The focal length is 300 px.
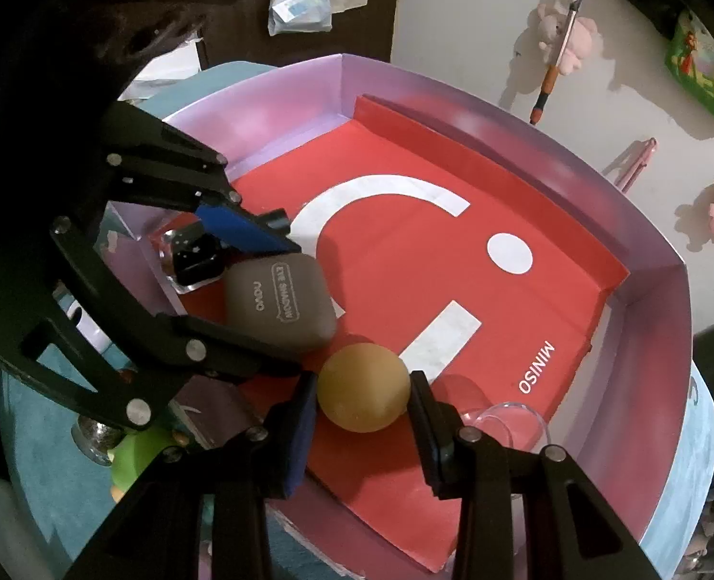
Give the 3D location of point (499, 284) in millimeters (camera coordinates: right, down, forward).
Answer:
(84, -4, 158)

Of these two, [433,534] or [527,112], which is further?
[527,112]

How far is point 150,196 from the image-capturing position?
0.319ft

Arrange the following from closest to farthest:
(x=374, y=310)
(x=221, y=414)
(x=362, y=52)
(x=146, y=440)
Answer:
1. (x=146, y=440)
2. (x=221, y=414)
3. (x=374, y=310)
4. (x=362, y=52)

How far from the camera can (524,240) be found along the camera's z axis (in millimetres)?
173

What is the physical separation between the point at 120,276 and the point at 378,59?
130.5 centimetres

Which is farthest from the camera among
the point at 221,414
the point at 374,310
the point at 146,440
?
the point at 374,310

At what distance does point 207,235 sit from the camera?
0.466 feet

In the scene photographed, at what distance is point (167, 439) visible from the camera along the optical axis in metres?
0.097

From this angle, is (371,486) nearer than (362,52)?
Yes

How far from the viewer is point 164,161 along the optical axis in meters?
0.104

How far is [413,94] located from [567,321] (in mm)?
194

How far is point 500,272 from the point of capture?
0.163 metres

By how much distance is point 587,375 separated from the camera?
13.0 centimetres

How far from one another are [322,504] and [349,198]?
177 mm

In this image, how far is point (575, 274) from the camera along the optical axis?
0.159 metres

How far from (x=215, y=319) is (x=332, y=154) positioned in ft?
0.500

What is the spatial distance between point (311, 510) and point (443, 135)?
0.797 ft

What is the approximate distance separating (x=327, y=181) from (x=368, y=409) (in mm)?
156

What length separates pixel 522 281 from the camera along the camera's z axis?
15.9cm

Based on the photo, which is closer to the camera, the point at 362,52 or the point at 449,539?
the point at 449,539

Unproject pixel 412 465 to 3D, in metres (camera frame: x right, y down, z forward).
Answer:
(0.024, 0.076, 0.110)

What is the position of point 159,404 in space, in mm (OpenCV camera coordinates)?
(-56, 32, 65)
